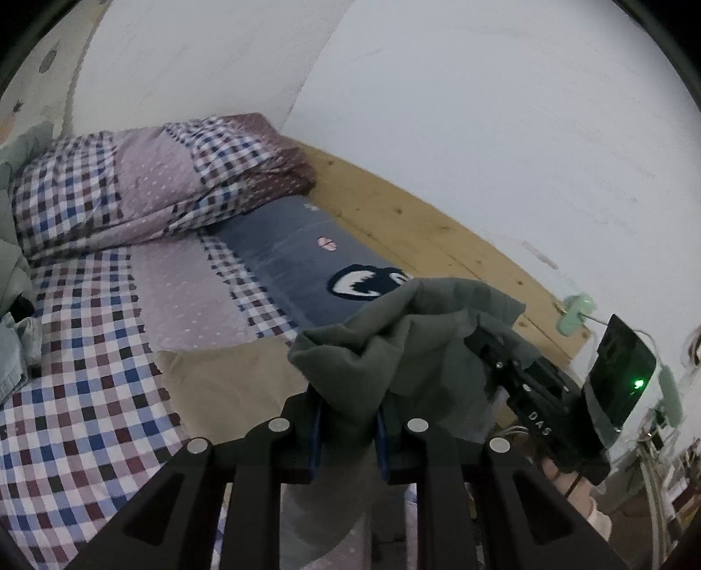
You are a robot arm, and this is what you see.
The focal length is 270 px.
What's the depth of the spot at pixel x=255, y=518 in this frame (mm)? Just the number. 43
What is the true 3D distance from the spot at pixel x=422, y=98 to the spot at pixel x=191, y=295 (mm)? Just the number. 942
Camera-to-spot at pixel x=357, y=255 range (mm)? Just the number. 724
What's the distance to the spot at pixel x=151, y=445 from the camera position (mm)? Just the number. 275
Does the spot at pixel x=292, y=470 appear closer to the camera than the spot at pixel x=363, y=410 in this picture? (Y/N) Y.
is the spot at pixel x=422, y=98 nearer to camera compared to the spot at pixel x=191, y=295
(Y/N) N.
